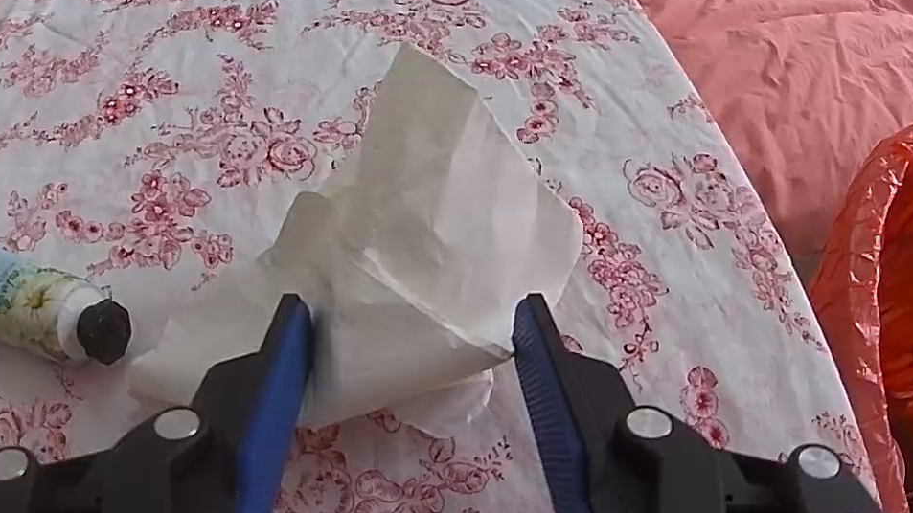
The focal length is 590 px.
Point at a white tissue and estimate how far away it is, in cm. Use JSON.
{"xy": [416, 251], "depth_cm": 11.7}
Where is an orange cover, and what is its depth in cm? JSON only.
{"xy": [810, 26], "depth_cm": 64.1}
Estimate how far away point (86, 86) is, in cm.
23.2
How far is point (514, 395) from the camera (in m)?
0.14
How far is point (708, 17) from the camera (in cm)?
67.0
